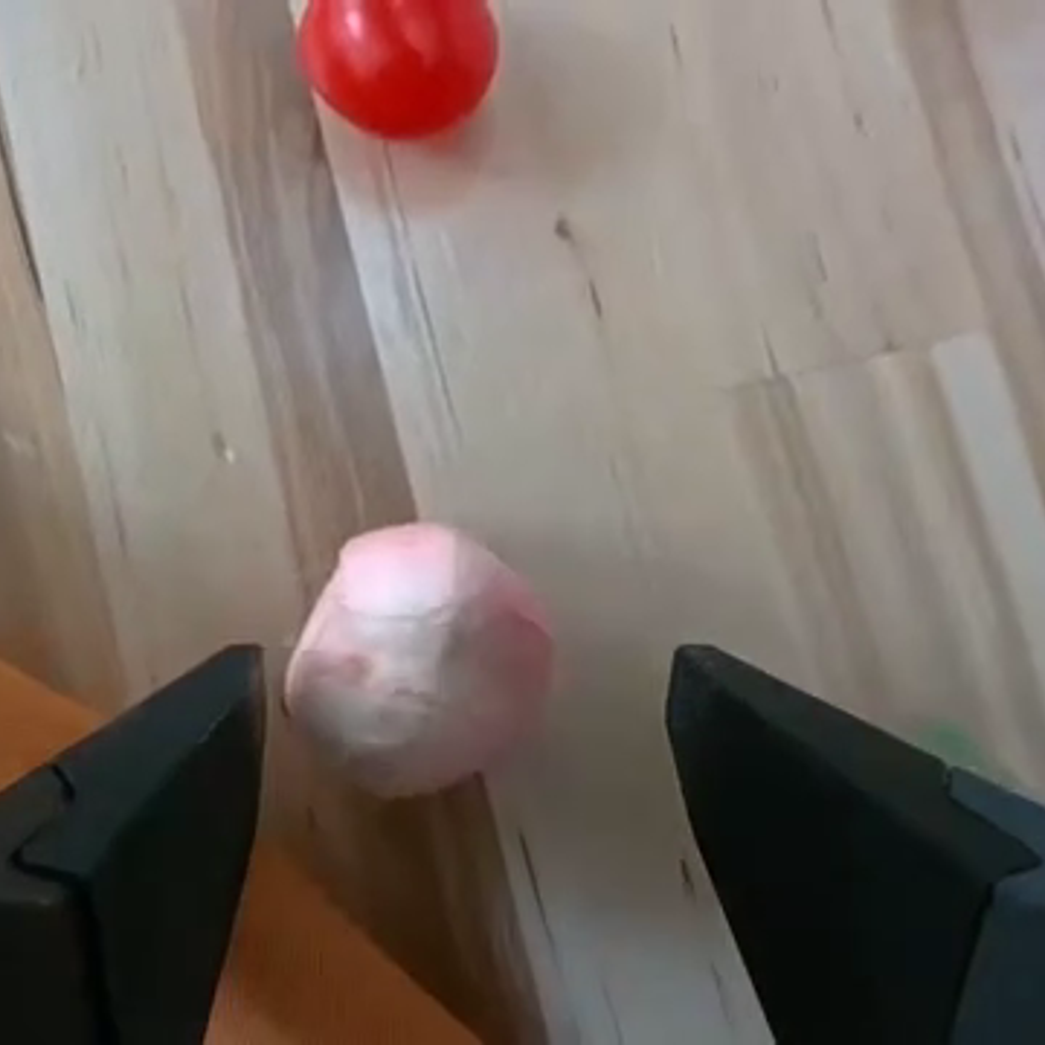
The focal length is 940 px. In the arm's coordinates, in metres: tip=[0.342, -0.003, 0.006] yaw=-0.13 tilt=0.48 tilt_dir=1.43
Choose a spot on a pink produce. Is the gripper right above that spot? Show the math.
Pink produce: pixel (422, 660)
Spot straight below the gripper: (488, 695)
Gap right in the picture ≈ -0.008 m
Gap up in the picture ≈ 0.004 m
Picture right, in the arm's axes = (cos(yaw), sin(yaw)) = (cos(-0.13), sin(-0.13)) = (0.992, -0.130)
Picture up, in the arm's axes = (-sin(yaw), cos(yaw)) = (0.130, 0.992)
Move = gap right × picture right + gap up × picture up = -0.008 × (0.992, -0.130) + 0.004 × (0.130, 0.992) = (-0.007, 0.005) m
Goal = tip + move = (0.342, -0.003) + (-0.007, 0.005) = (0.335, 0.002) m
Length of the move = √((-0.007)² + 0.005²) = 0.009 m
Lined up (within 0.02 m)? 0.009 < 0.02, so yes
